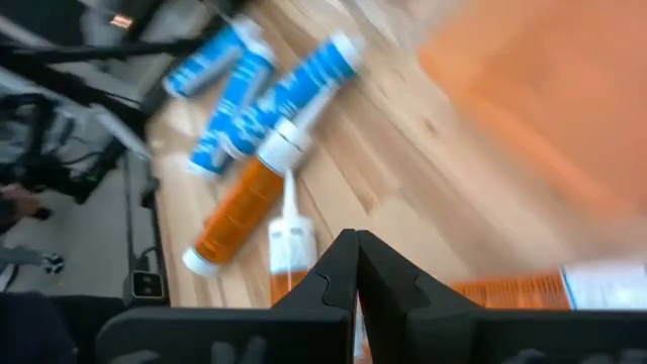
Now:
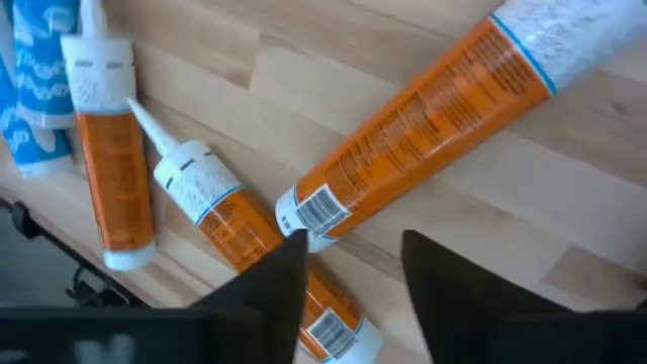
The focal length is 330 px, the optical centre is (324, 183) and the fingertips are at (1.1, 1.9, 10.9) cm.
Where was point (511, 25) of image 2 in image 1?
[574, 291]
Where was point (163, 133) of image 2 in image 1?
[292, 202]
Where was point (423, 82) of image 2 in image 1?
[493, 283]
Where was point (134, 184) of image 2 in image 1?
[247, 219]
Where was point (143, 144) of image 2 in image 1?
[273, 198]
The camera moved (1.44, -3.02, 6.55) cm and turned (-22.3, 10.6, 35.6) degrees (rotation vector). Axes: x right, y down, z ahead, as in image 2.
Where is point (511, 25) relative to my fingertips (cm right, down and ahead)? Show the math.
Same point in image 1: (574, 291)
Lens distortion: small
Without the rotation = (574, 291) rotated by (22.3, -10.6, -35.6) degrees = (475, 28)
Disparity in x = 475 - 511 = -36 px
Pixels from centre = 475 - 324 = 151 px
Depth = (focal length · move right - pixels from centre · move ahead) / disparity = (330 · 1.44 - 151 · 6.55) / (-36) = (475.2 - 989.05) / (-36) = -513.85 / (-36) = 14.3 cm
Right of the camera = (x - centre x) · depth / focal length = (511 - 324) · 14.3 / 330 = 8.1 cm
Down from the camera = (y - centre y) · depth / focal length = (25 - 183) · 14.3 / 330 = -6.8 cm
From the fingertips = (right, down, depth) - fingertips = (8.1, -6.8, 14.3) - (1.1, 1.9, 10.9) = (7.0, -8.7, 3.4) cm
Between the fingers? no
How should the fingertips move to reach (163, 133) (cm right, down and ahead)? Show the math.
Same point in image 1: (292, 202)
Lens distortion: small
Without the rotation = (292, 202) rotated by (22.3, -10.6, -35.6) degrees = (207, 113)
Disparity in x = 207 - 163 = 44 px
Pixels from centre = 207 - 324 = -117 px
Depth = (focal length · move right - pixels from centre · move ahead) / disparity = (330 · 1.44 - (-117) · 6.55) / 44 = (475.2 - (-766.35)) / 44 = 1241.55 / 44 = 28.2 cm
Right of the camera = (x - centre x) · depth / focal length = (163 - 324) · 28.2 / 330 = -13.8 cm
Down from the camera = (y - centre y) · depth / focal length = (133 - 183) · 28.2 / 330 = -4.3 cm
From the fingertips = (right, down, depth) - fingertips = (-13.8, -4.3, 28.2) - (1.1, 1.9, 10.9) = (-14.9, -6.2, 17.3) cm
Between the fingers? no
